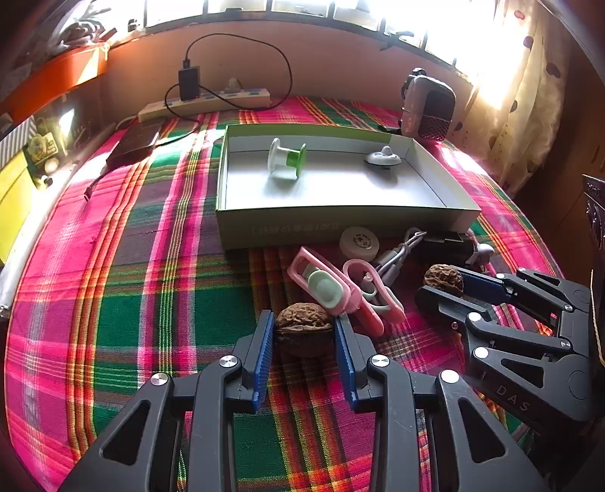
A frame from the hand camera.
Looking at the spot at <300, 368> and the spot at <337, 215>, the camera sits closer to the spot at <300, 368>.
From where the picture was taken, the spot at <388, 348> is about 5.0 in away.
Seen from the camera, of the spot at <341, 160> and the spot at <432, 340> the further one is the spot at <341, 160>.
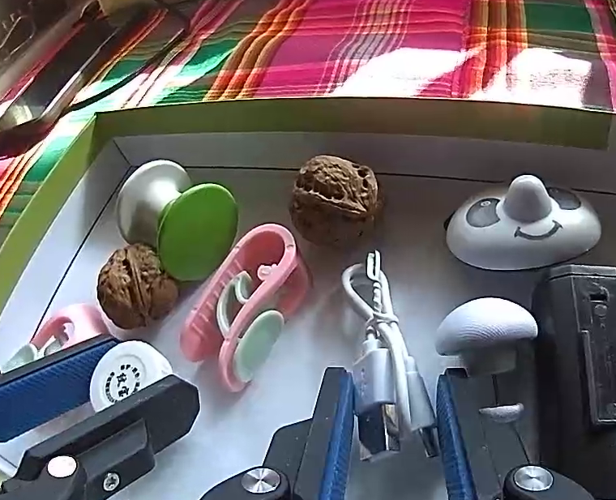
Looking at the spot at <331, 5> and the spot at <211, 370>, the camera sits closer to the spot at <211, 370>.
From where the picture was taken, the spot at <186, 61> is about 11.2 in away.
Seen from the camera, of the spot at <291, 287> and the spot at <357, 396> the further one is the spot at <291, 287>.
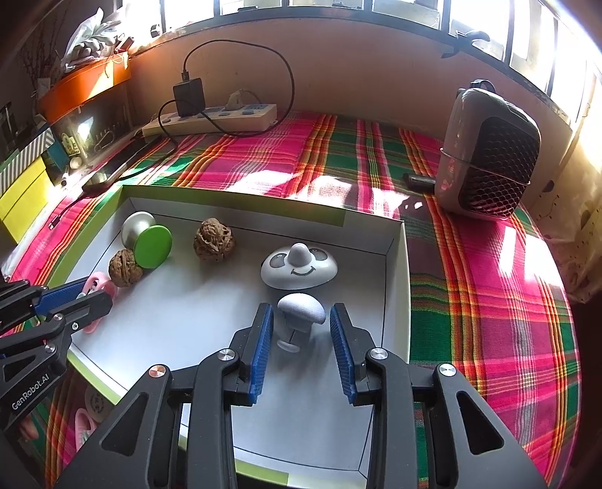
Looking at the spot at <326, 84> and the spot at <354, 313>, the camera sits closer to the spot at <354, 313>.
From where the picture was taken, the spot at <156, 265> is about 5.8 in away.
Seen from the camera, of the spot at <341, 172> and the spot at <404, 69> the further one is the spot at <404, 69>.
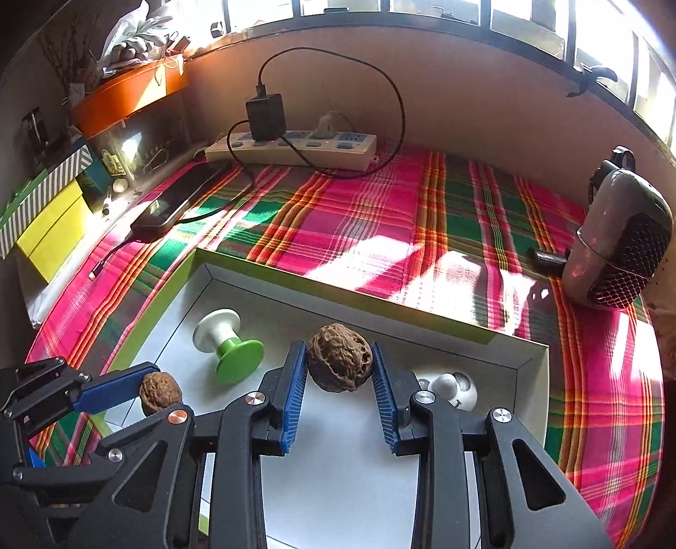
Looking at the spot at <484, 171> and the spot at <151, 283>, the camera sits closer to the spot at <151, 283>.
From where the picture was taken, the spot at <496, 396> is about 5.0 in away.
Seen from the camera, of the spot at <382, 192> and the spot at <427, 140> the further one is the spot at <427, 140>.
